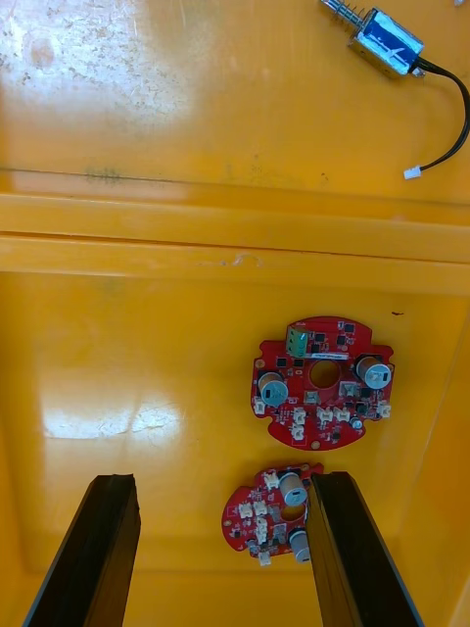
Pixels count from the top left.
Estimate the true distance between the surface at column 83, row 293 and the surface at column 358, row 234. A rough figure will do.
Answer: 157 millimetres
How long would a straight line from the surface at column 23, row 305 to the surface at column 310, row 236 be? A rough figure will do.
Answer: 174 millimetres
From the camera, how far is the surface at column 358, row 234? A rough figure will do.
Answer: 155 millimetres
